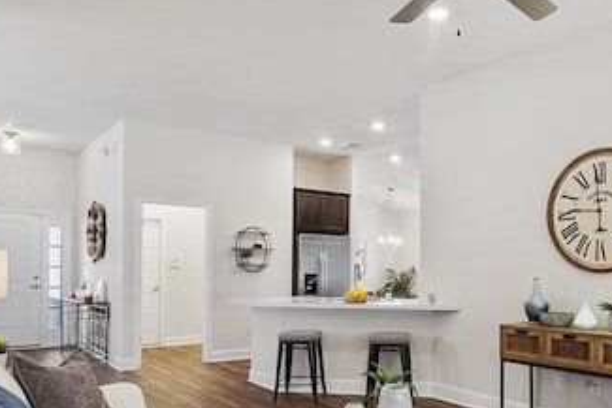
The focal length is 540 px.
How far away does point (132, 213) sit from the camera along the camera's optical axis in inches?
268

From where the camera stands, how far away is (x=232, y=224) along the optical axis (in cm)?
748

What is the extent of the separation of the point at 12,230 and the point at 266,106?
4.85 meters

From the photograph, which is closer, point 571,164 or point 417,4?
point 417,4

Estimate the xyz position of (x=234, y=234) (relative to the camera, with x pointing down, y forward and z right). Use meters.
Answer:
(0.44, 7.46, -0.89)

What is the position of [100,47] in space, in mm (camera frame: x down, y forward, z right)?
(-1190, 4805, -1556)

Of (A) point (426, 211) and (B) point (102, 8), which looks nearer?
(B) point (102, 8)

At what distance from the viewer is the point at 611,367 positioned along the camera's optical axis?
299 centimetres

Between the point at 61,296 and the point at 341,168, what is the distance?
4.79 meters

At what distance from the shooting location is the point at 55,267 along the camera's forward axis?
9.06 m

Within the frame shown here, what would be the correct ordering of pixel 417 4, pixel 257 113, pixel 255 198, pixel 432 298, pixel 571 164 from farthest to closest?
1. pixel 255 198
2. pixel 257 113
3. pixel 432 298
4. pixel 571 164
5. pixel 417 4

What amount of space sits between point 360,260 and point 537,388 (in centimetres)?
764

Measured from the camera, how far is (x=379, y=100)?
5.72 meters

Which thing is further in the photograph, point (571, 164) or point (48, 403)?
point (571, 164)

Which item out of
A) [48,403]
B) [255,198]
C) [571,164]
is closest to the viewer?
[48,403]

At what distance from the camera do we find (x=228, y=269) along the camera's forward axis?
7349 millimetres

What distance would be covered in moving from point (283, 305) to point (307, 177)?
13.0 ft

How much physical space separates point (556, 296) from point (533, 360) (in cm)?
58

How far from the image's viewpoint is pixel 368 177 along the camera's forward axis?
9.89 metres

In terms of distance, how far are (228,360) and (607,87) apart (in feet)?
17.9

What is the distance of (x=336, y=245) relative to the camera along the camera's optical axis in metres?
8.36

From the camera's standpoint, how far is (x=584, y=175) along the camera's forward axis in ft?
12.0

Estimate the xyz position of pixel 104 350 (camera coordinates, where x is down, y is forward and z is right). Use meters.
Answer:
(1.93, 7.30, -2.52)
